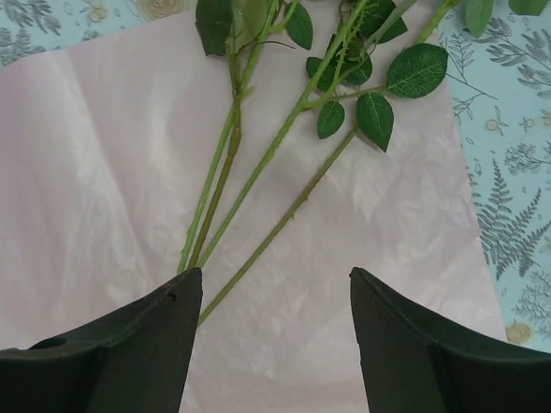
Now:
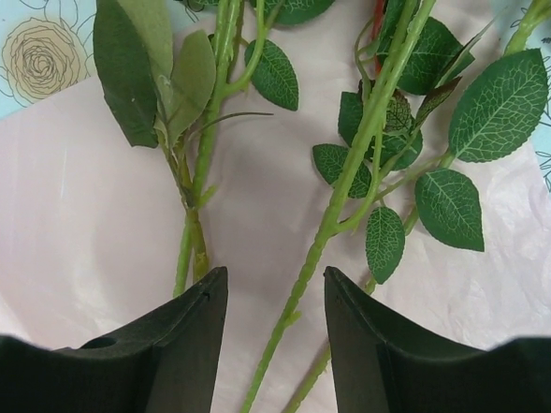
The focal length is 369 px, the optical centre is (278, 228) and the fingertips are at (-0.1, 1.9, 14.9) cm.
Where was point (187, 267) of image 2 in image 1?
[226, 138]
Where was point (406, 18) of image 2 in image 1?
out of view
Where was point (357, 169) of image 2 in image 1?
[325, 69]
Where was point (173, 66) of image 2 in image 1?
[244, 4]
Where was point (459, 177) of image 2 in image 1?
[386, 102]
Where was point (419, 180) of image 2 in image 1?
[363, 95]
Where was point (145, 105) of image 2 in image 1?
[223, 26]
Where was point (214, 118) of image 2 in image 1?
[261, 41]
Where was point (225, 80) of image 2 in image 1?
[271, 22]
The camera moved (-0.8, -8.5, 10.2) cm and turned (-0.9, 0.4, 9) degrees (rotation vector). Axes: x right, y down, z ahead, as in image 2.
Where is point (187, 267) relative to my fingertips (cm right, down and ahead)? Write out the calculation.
Same point in image 1: (226, 138)
Lens distortion: small
Without the rotation = (226, 138) rotated by (0.9, -0.4, -9) degrees = (209, 141)
Shift in y = 141 - 267 = -126 px
Pixels from centre = 141 - 228 = -87 px
Depth = (focal length * move down - pixels from centre * move ahead) / shift = (369 * (-8.5) - (-87) * 10.2) / (-126) = (-3136.5 - (-887.4)) / (-126) = -2249.1 / (-126) = 17.8 cm
Right of the camera = (x - centre x) * depth / focal length = (187 - 278) * 17.8 / 369 = -4.4 cm
Down from the camera = (y - centre y) * depth / focal length = (267 - 228) * 17.8 / 369 = 1.9 cm
From the fingertips = (right, down, depth) - fingertips = (-4.4, 1.9, 17.8) - (-0.1, 1.9, 14.9) = (-4.3, 0.0, 2.9) cm
Would the fingertips close on that exact spot? no
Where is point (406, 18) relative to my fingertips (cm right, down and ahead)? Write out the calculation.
Same point in image 1: out of view, so can't triangulate
Estimated depth ~ 13.1 cm
Right of the camera ~ 4.6 cm
Down from the camera ~ -7.6 cm
From the fingertips = (right, down, depth) - fingertips = (4.6, -7.6, 13.1) - (-0.1, 1.9, 14.9) = (4.7, -9.5, -1.8) cm
Would the fingertips close on that exact spot? no
